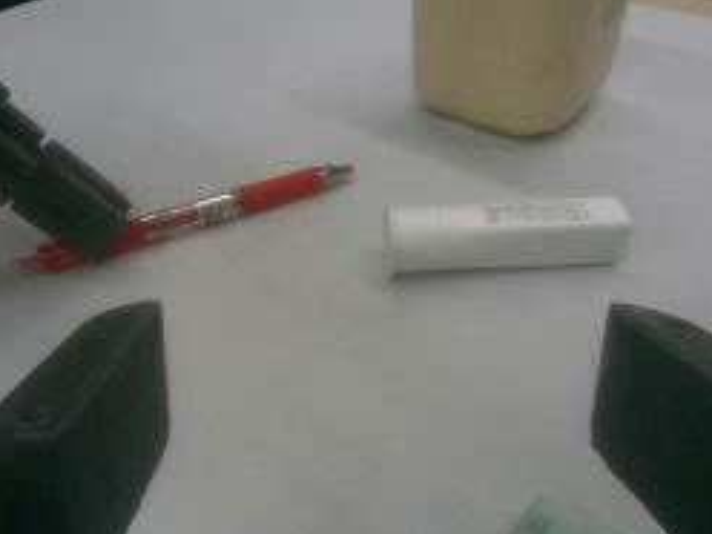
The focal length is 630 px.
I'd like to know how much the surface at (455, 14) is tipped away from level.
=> 87 deg
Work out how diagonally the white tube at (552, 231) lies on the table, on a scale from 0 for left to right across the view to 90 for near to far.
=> 6 deg
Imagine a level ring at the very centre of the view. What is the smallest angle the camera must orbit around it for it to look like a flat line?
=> 42 deg
